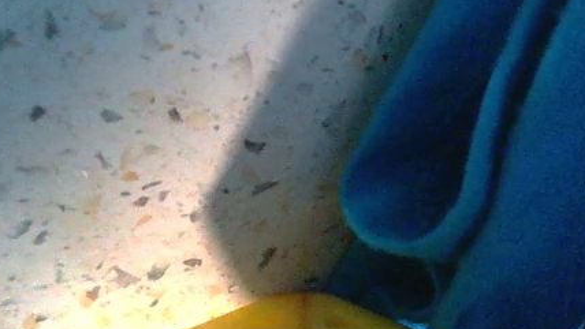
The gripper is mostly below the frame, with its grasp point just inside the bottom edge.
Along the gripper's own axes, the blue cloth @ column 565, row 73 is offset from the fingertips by 2.8 cm to the right, 5.2 cm up and 1.3 cm back.
